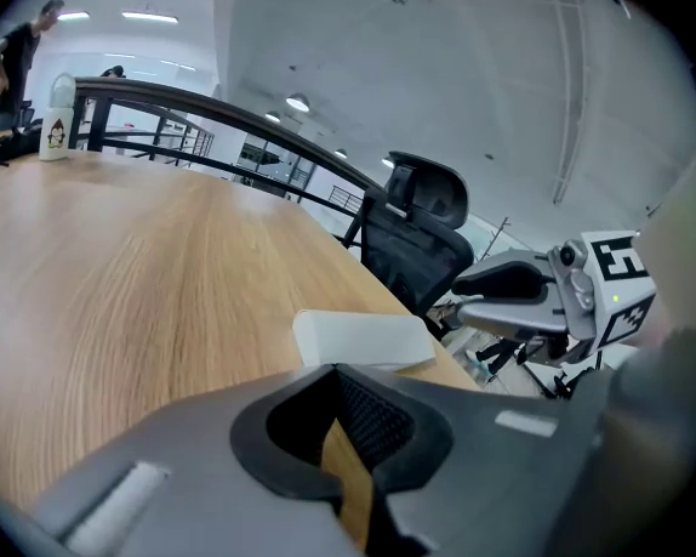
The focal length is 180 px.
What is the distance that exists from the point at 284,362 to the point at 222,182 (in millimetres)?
594

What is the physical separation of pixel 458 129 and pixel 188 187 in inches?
186.80

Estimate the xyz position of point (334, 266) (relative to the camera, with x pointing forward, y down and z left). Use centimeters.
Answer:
(32.5, -2.2, 2.5)

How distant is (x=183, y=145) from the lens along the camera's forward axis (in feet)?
5.71

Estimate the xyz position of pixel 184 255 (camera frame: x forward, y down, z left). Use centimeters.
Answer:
(15.0, -2.3, 17.1)

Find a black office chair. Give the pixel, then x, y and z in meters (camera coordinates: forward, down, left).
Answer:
(418,231), at (0.532, -0.143, -0.217)

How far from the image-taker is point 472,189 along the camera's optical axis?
384.9 cm

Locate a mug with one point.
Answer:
[60,120]

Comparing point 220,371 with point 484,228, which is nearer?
point 220,371

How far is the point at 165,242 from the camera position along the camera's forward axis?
5.73 inches

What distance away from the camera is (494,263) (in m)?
0.17

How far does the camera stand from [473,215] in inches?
163.32

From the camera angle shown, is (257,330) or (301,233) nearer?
(257,330)

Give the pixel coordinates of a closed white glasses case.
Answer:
[358, 335]

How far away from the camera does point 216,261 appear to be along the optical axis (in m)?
0.17

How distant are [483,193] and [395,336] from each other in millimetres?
5188

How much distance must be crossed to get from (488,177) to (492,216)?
36.53 inches

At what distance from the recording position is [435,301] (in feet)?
1.87

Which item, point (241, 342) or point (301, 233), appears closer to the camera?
point (241, 342)

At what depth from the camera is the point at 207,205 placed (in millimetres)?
272
